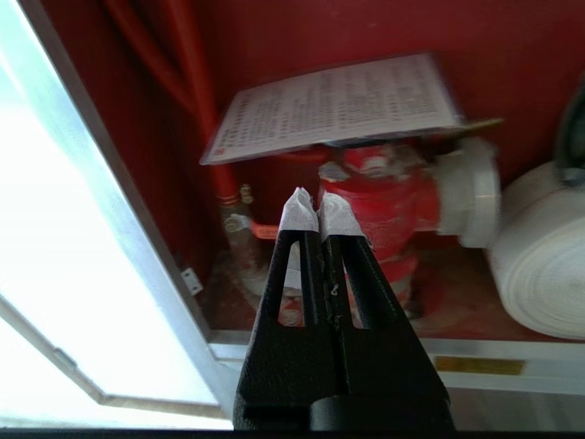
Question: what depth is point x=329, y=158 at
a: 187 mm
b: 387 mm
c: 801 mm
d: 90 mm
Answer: b

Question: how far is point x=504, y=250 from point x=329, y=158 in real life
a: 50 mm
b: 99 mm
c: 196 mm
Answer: c

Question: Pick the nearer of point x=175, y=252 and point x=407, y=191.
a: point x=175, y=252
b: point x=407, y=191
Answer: b

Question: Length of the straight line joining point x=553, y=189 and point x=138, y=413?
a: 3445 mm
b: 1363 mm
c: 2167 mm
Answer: b

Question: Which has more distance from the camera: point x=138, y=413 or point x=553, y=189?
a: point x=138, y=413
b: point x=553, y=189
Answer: a

